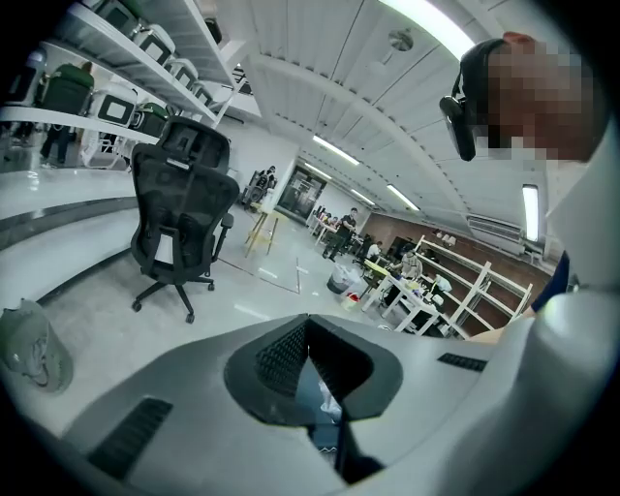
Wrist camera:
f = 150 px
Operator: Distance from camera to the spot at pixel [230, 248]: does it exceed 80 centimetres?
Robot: Yes.
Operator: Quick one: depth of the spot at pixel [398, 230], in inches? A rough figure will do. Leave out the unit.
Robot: 175
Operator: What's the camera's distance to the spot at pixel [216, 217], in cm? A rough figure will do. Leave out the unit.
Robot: 62
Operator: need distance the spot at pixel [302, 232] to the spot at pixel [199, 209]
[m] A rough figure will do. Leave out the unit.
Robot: 4.47
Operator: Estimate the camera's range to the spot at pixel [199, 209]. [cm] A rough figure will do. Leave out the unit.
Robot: 55
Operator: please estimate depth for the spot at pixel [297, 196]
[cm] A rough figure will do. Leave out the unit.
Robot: 473
